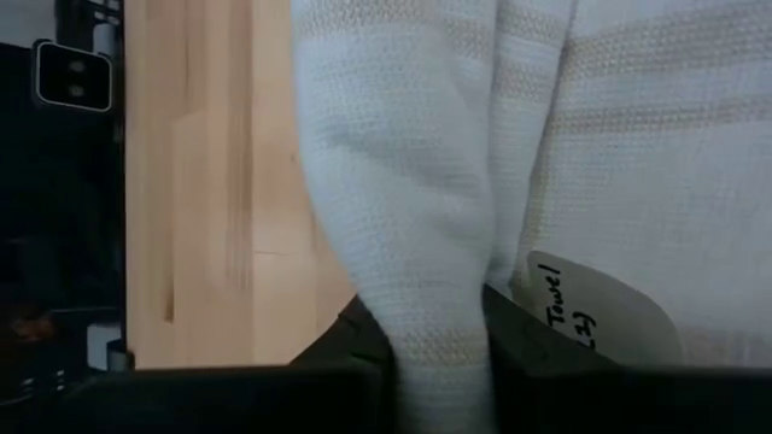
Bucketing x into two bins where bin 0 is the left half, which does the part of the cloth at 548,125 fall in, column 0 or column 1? column 1
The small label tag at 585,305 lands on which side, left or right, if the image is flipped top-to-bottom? right
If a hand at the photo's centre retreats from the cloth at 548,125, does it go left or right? left
